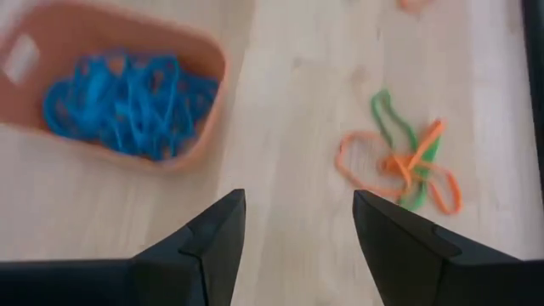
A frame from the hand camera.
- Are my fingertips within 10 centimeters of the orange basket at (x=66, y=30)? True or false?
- False
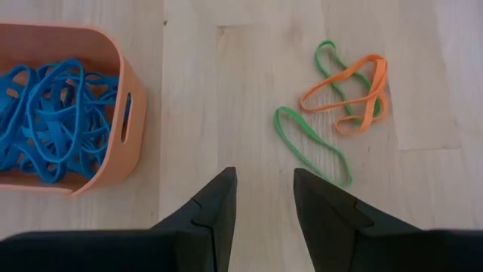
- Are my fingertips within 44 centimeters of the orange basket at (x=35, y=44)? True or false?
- True
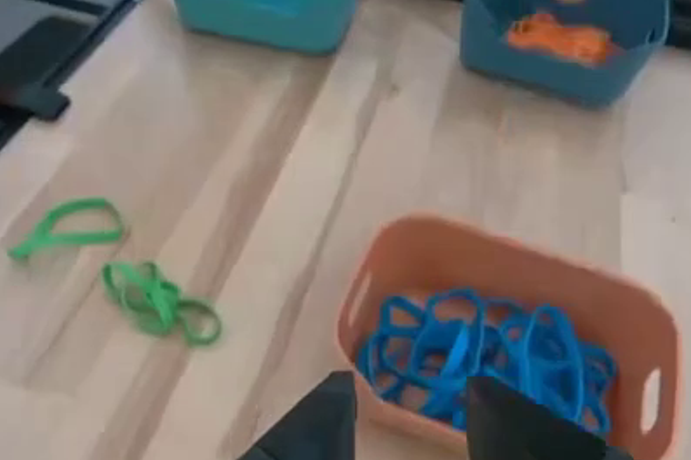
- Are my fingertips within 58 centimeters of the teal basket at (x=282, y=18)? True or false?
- True
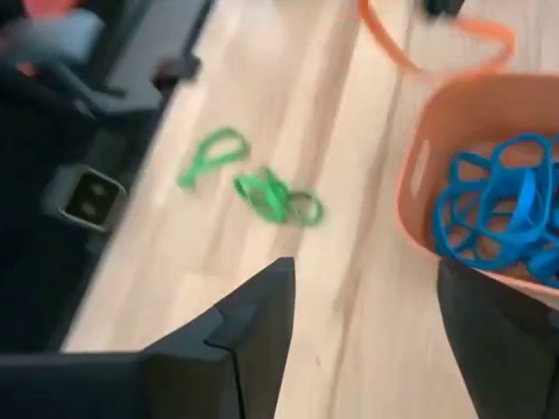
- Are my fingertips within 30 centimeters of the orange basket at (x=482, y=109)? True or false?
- True
